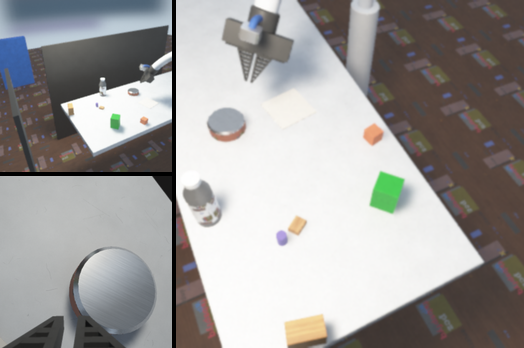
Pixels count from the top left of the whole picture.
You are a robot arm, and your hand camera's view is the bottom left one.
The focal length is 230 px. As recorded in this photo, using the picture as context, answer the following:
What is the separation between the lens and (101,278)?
0.699 ft

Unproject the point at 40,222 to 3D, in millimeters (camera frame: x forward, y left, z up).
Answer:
(254, 50, 44)

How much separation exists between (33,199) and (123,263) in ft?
0.42

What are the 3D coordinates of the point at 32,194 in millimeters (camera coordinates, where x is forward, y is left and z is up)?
(261, 61, 78)

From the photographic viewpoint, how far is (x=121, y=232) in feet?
0.89

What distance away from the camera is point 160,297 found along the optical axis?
0.851 ft

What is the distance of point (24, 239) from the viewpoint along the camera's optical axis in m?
0.24

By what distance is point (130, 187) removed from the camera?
0.29 metres

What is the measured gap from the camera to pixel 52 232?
0.25 m

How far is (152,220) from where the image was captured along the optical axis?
28.7cm

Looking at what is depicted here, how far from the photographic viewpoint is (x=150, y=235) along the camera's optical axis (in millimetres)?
281

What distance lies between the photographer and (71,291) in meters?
0.22

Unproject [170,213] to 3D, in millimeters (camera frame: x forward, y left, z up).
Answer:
(297, -112, 65)
